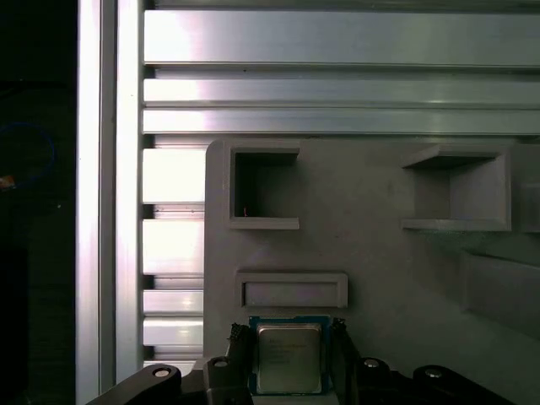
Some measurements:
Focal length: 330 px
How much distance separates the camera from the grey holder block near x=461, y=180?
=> approx. 6.8 in
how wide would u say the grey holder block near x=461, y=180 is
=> approx. 1.8 in
